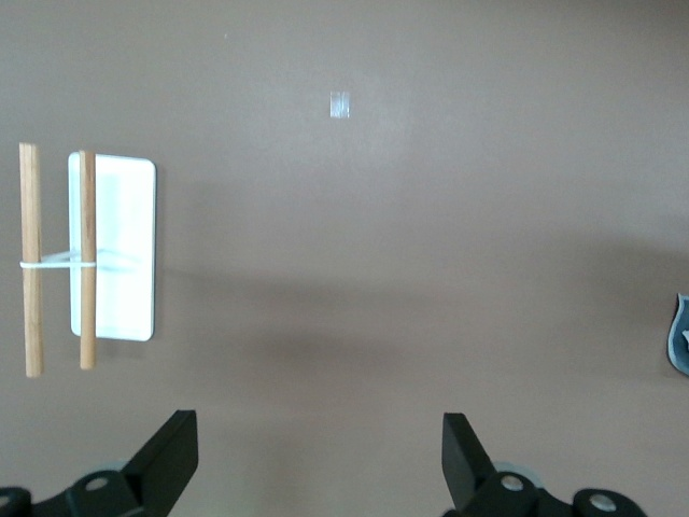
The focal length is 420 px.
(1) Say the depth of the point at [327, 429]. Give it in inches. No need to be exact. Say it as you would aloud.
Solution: twenty-four inches
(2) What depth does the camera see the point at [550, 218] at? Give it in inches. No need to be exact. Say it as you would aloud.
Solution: twenty-two inches
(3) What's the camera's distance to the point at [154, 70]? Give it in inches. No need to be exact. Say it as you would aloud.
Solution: twenty inches
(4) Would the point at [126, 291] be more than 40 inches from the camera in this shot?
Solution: no
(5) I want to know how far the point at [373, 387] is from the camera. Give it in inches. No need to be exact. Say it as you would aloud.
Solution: twenty-three inches
